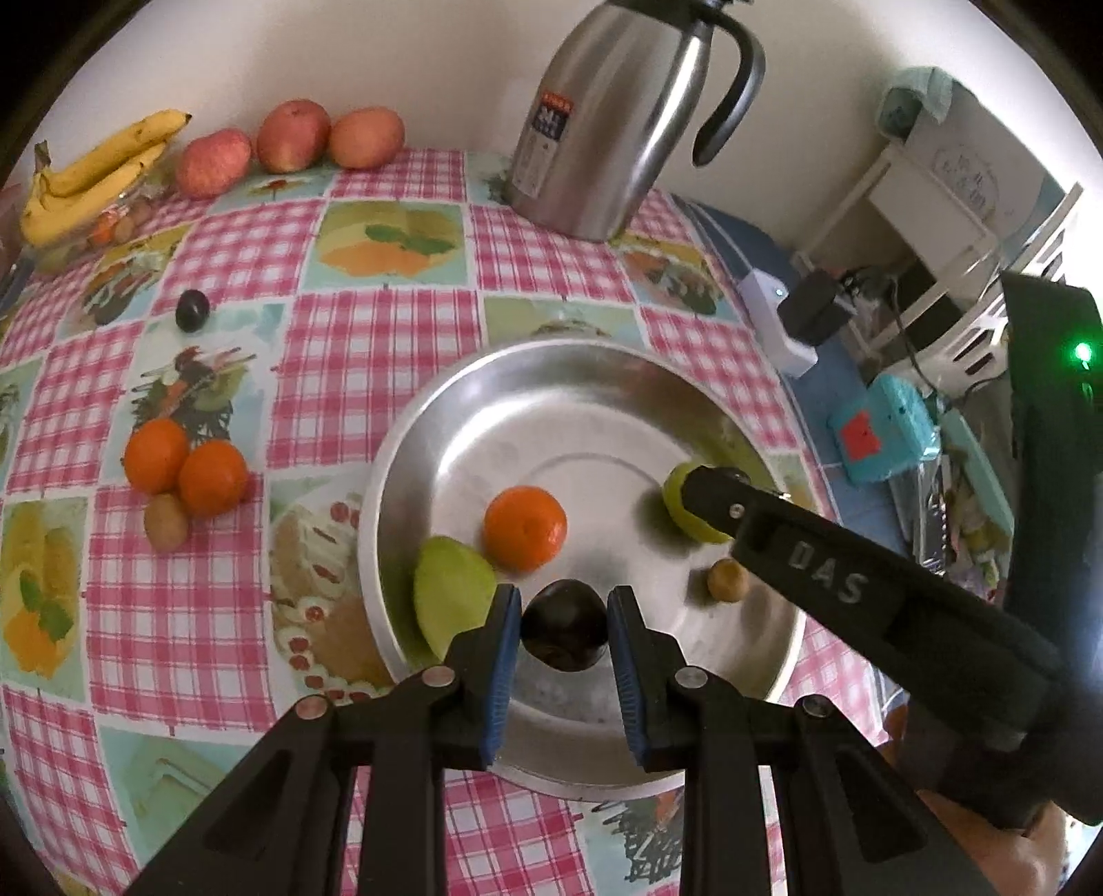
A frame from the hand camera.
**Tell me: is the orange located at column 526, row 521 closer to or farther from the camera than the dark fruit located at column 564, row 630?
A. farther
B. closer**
A

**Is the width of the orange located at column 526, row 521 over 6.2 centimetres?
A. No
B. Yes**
A

